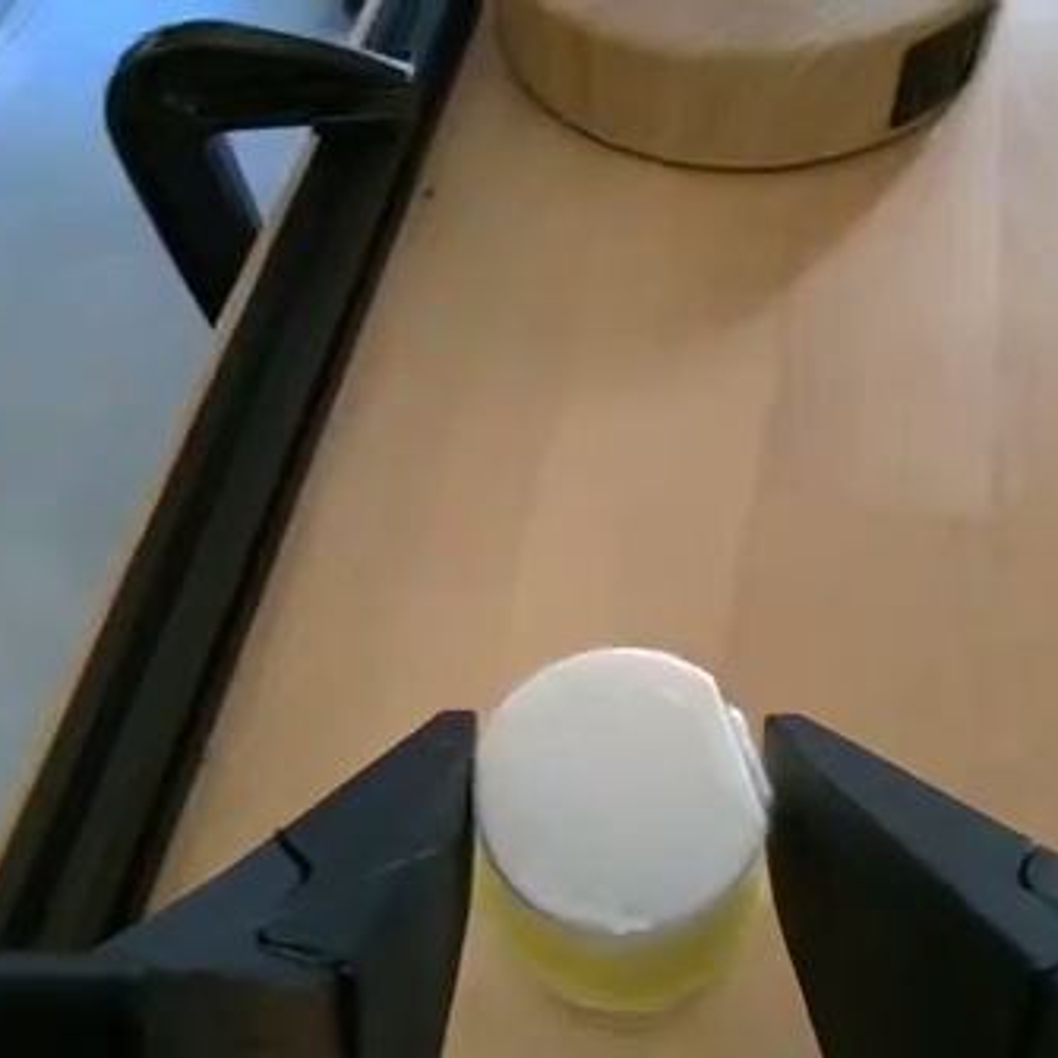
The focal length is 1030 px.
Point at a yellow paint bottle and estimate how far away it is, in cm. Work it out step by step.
Position in the image: (620, 778)
Endpoints: (478, 832), (762, 832)
Size in the image = 762 - 478 = 284 px
Real size ≈ 2.5 cm
Distance = focal length * real size / size in the image = 1030 * 2.5 / 284 = 9.1 cm
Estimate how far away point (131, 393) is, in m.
1.347
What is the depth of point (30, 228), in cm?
150.8
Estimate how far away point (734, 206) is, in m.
0.252
